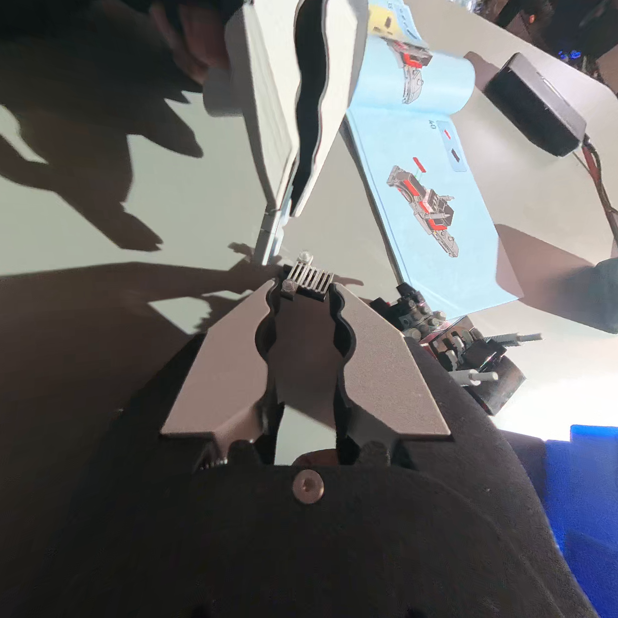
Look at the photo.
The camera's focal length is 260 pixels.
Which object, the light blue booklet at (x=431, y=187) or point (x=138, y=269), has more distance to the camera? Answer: The light blue booklet at (x=431, y=187).
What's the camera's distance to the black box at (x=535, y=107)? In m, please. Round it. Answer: 0.30 m.
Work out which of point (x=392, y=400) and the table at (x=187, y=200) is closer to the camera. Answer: Point (x=392, y=400).
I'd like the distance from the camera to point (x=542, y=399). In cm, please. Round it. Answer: 21 cm.
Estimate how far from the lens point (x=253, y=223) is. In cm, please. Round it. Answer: 17 cm.
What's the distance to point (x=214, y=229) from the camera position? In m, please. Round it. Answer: 0.16 m.
